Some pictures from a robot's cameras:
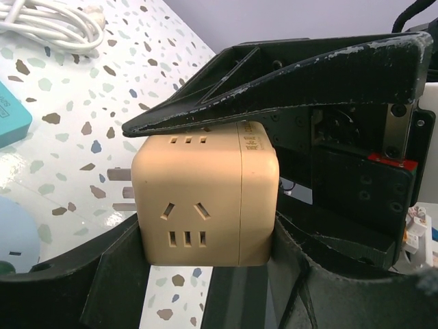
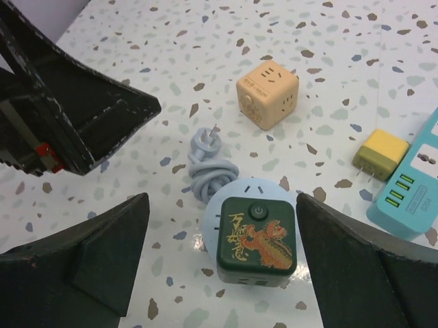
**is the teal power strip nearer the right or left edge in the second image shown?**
right

